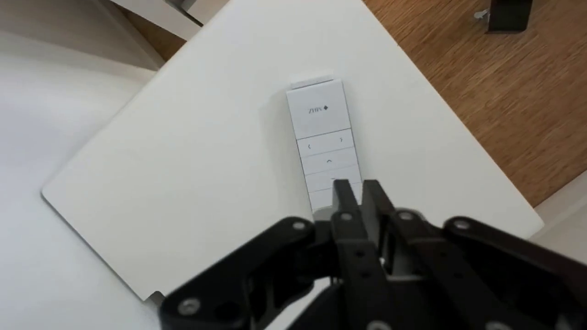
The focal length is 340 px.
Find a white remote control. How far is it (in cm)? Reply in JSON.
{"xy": [317, 100], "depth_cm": 24.7}
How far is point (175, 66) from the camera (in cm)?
26.8
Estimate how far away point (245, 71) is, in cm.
26.3
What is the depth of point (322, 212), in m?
0.259
